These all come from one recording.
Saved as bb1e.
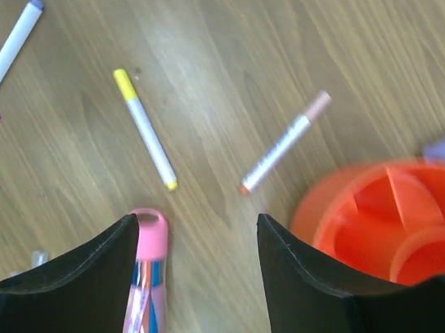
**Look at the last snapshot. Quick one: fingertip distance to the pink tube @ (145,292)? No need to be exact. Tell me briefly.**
Looks like 161 millimeters.

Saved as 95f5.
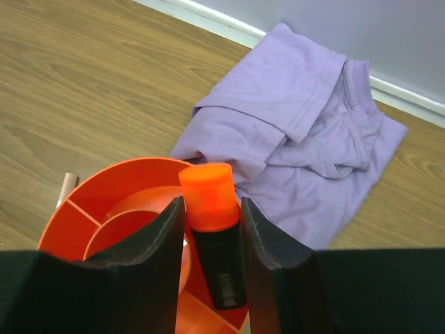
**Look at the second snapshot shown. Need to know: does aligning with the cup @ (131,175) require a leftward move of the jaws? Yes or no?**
yes

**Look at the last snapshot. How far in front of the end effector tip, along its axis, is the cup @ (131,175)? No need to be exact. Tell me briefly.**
The cup @ (131,175): 52 millimeters.

